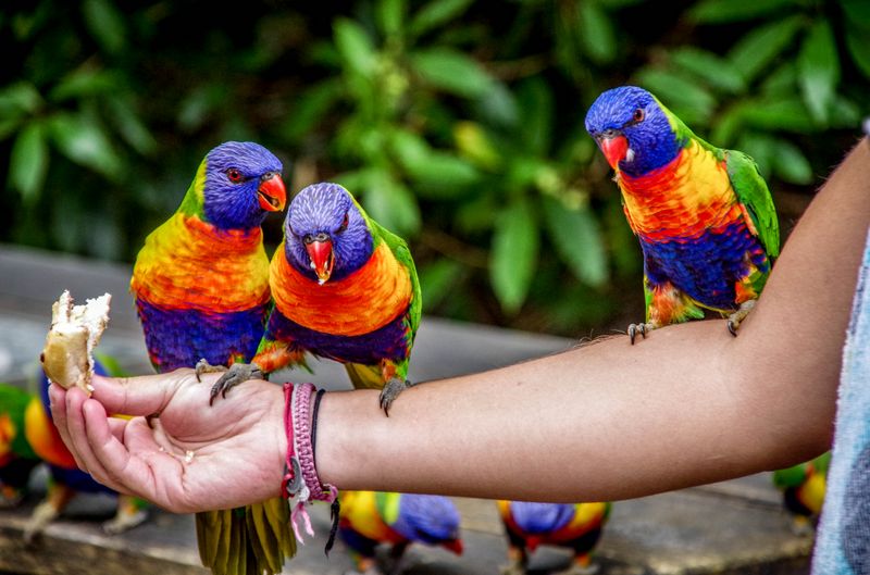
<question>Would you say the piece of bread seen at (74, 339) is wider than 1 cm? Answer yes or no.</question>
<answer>yes</answer>
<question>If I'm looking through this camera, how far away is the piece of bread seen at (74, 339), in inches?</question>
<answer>30.5 in</answer>
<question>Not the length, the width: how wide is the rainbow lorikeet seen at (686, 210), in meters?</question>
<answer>0.077 m</answer>
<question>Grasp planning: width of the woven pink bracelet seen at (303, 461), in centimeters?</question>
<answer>1.6 cm</answer>
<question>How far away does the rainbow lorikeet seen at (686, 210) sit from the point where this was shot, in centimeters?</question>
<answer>78.5 cm</answer>
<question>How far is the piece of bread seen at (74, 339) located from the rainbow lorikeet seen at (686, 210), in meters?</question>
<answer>0.350 m</answer>
